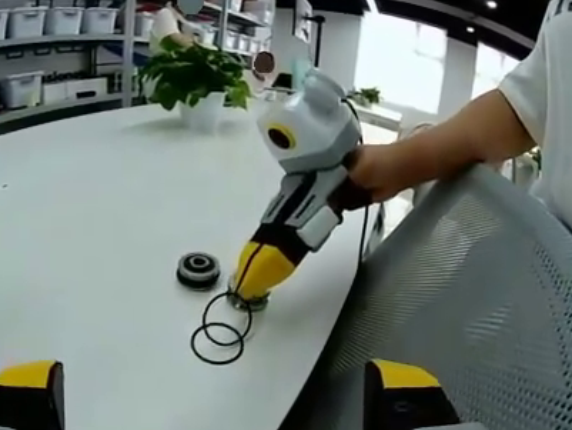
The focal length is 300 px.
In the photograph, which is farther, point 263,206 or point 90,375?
point 263,206

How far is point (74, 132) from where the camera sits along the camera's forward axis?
765 mm

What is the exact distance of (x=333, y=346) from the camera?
0.283 meters

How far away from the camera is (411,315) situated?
0.233 m

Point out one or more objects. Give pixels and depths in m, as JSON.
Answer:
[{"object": "potted plant", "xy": [191, 80], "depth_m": 0.822}]

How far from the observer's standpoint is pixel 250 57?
12.946ft

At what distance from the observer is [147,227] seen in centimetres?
36.2

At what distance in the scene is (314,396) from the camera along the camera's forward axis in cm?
21.7

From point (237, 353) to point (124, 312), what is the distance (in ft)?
0.356

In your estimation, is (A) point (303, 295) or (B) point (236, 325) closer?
(B) point (236, 325)

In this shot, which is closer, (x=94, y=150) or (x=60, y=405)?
(x=60, y=405)

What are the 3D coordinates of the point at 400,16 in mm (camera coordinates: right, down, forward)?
(2309, -3630, 4460)

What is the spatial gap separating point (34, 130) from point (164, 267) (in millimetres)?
941

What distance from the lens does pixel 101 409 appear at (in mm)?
146

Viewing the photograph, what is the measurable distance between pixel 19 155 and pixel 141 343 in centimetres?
69.7

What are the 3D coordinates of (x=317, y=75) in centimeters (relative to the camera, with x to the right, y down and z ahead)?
(3.0, -11.7, 23.5)

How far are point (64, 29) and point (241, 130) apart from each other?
1.852 metres

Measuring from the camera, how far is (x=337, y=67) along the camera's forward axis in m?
5.293
